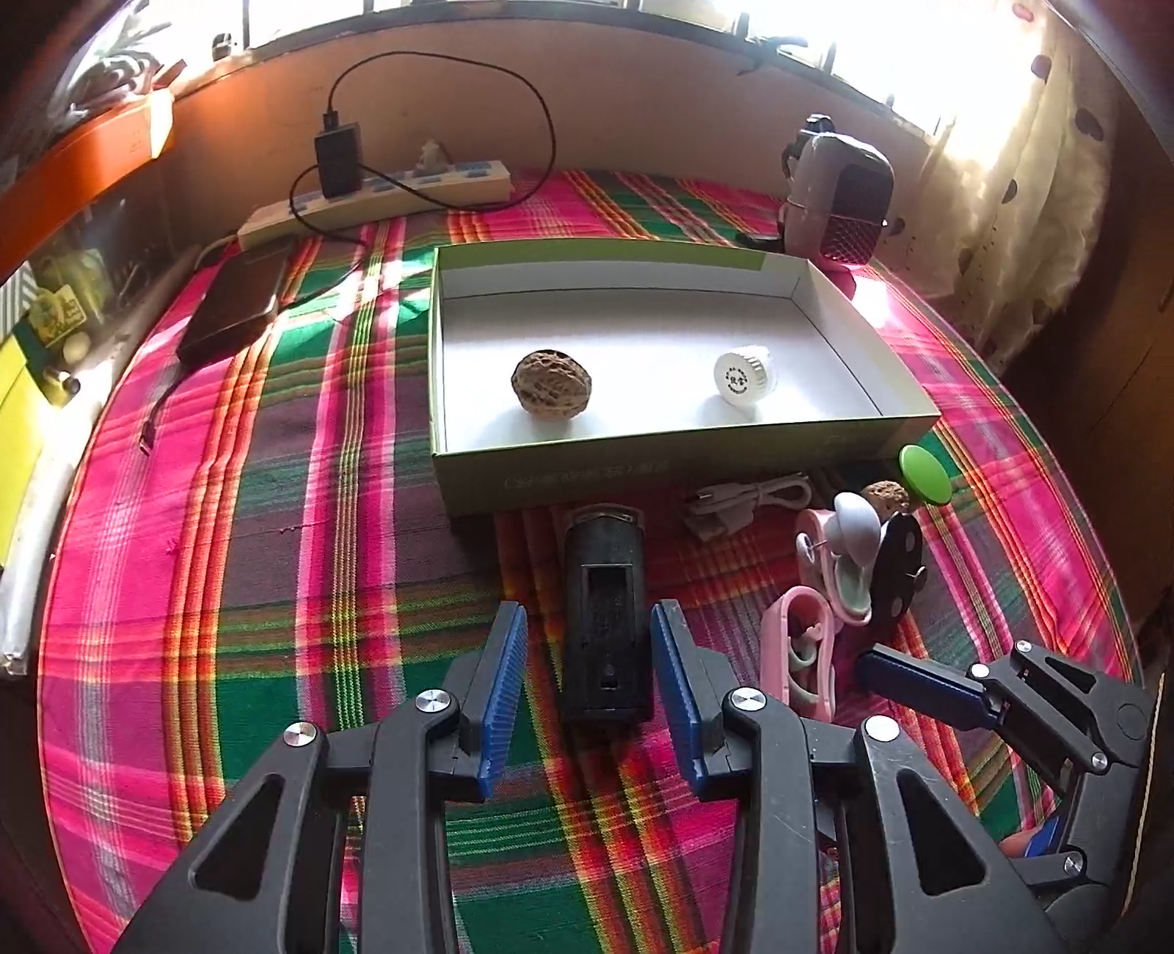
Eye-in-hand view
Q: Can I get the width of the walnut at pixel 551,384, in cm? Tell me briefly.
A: Edge to edge, the walnut at pixel 551,384 spans 3.1 cm.
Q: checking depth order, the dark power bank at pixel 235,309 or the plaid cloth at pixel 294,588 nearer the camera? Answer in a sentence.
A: Between the dark power bank at pixel 235,309 and the plaid cloth at pixel 294,588, the one more in the foreground is the plaid cloth.
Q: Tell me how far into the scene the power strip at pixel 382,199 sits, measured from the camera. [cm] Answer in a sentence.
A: From the viewpoint of this photo, the power strip at pixel 382,199 is 29.4 cm away.
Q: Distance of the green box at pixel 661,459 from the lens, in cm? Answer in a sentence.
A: The green box at pixel 661,459 has a depth from the camera of 15.4 cm.
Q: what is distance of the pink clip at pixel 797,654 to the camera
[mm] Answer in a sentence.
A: The camera is separated from the pink clip at pixel 797,654 by 132 mm.
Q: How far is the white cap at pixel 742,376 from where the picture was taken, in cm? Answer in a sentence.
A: The estimated depth of the white cap at pixel 742,376 from the camera is 19.1 cm.
